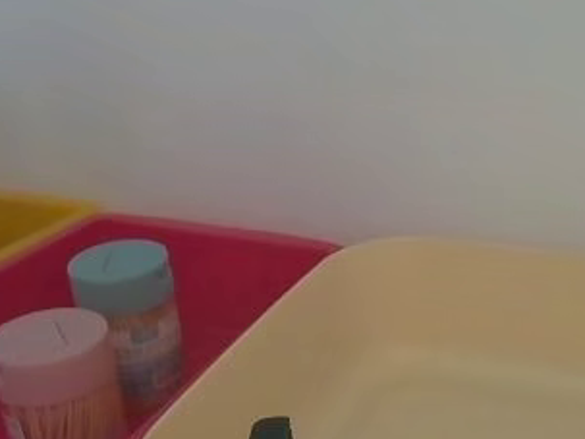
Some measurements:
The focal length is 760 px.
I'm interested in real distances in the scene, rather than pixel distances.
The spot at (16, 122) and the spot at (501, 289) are 34.2 cm apart.
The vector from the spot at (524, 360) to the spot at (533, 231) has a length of 7.2 cm.
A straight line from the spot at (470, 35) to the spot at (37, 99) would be 29.1 cm long.
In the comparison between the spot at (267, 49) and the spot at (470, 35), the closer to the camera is the spot at (470, 35).
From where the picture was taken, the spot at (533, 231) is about 40.9 cm away.
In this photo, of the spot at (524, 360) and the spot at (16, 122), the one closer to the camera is the spot at (524, 360).
